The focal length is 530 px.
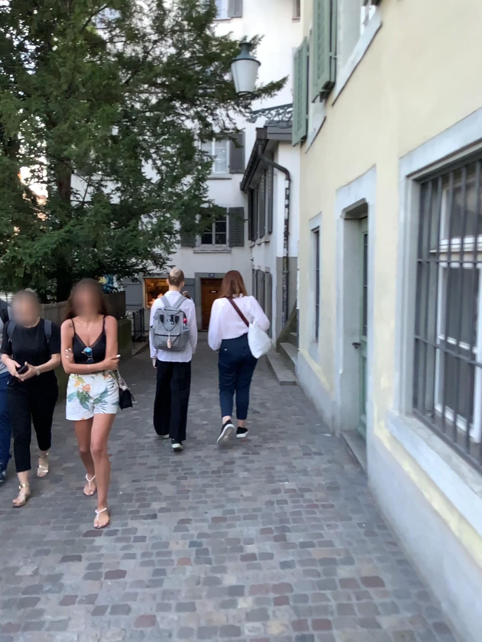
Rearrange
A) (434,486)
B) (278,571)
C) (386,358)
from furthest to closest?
(386,358) > (278,571) > (434,486)

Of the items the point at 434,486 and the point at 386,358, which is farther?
the point at 386,358

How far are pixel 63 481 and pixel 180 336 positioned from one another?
1.58 m

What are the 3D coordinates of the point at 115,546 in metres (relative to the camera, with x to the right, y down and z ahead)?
(-0.73, 1.36, 3.11)

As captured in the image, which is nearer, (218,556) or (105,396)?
(218,556)

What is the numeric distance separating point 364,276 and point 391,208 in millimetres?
1659

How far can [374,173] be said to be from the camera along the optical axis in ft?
11.6

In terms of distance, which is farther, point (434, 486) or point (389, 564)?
point (389, 564)

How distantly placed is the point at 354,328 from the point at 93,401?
2513 mm

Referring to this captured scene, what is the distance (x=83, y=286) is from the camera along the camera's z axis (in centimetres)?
363

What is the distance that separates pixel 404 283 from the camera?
3.11 meters

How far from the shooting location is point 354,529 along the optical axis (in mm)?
3205

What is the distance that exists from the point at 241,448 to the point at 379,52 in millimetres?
3386

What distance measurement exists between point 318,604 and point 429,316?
1.63 m

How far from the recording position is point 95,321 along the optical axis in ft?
11.7

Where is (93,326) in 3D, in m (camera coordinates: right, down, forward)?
(-0.98, 0.08, 3.55)

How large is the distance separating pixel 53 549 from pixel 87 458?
601mm

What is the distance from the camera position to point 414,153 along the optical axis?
2756 mm

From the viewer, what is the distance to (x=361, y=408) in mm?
4969

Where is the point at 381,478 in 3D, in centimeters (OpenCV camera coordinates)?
(91, 107, 343)

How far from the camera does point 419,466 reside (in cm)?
274

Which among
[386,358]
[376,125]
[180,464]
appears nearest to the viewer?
[386,358]

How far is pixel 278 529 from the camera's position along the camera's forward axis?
3.24m
